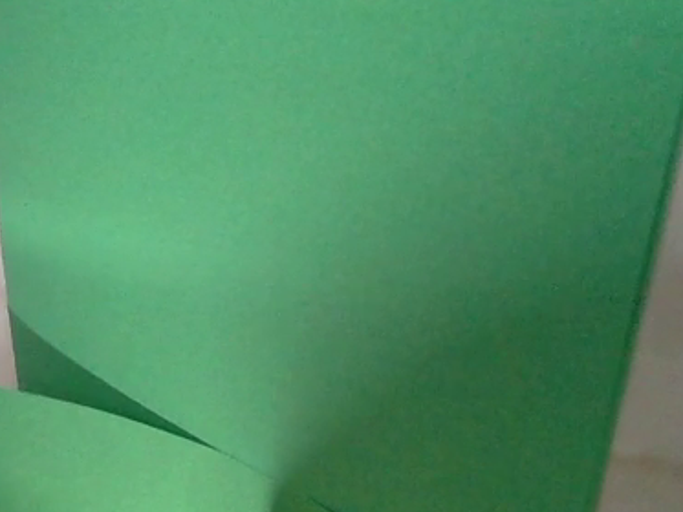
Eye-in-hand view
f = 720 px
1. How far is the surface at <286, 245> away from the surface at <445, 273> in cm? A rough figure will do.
Around 2 cm
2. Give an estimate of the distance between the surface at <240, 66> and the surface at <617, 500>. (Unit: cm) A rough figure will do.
Around 6 cm
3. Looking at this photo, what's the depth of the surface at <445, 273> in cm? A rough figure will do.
Around 7 cm
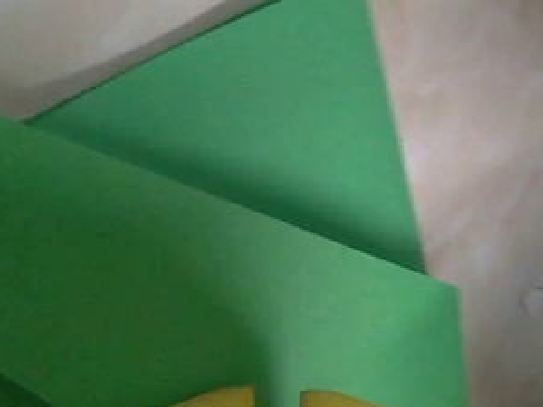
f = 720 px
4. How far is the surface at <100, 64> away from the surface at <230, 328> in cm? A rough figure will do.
Around 4 cm
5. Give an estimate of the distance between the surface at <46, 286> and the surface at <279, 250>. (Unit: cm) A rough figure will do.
Around 3 cm
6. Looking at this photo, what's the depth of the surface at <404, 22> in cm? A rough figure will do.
Around 12 cm
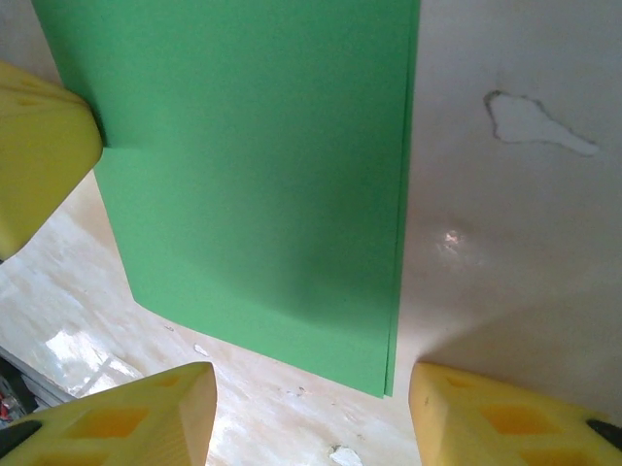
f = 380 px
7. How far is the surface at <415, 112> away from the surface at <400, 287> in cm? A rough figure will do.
Around 4 cm
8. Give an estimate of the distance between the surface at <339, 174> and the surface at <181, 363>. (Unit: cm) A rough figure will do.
Around 12 cm
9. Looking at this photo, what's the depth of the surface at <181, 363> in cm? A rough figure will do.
Around 15 cm
